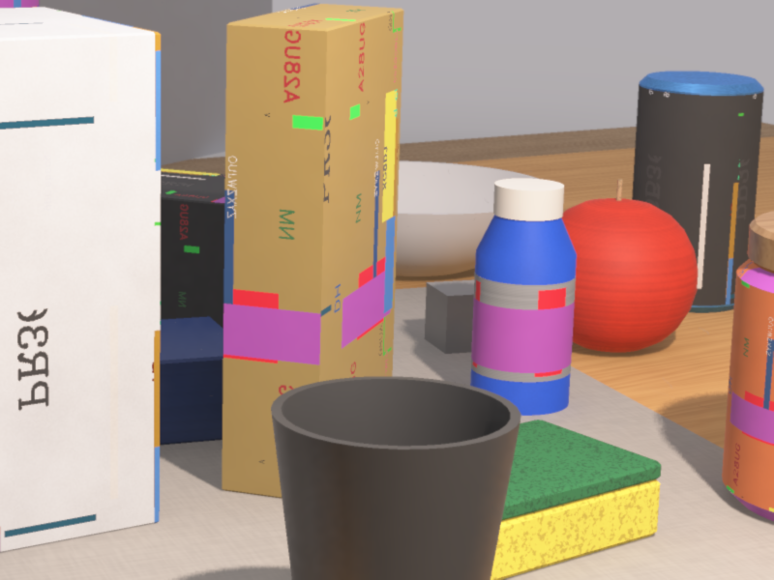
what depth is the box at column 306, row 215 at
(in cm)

Roughly 71.3 cm.

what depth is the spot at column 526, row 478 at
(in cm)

Roughly 68.5 cm.

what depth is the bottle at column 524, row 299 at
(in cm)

Roughly 84.2 cm.

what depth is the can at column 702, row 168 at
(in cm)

Roughly 103.1 cm.

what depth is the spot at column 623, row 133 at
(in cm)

Roughly 658.6 cm.

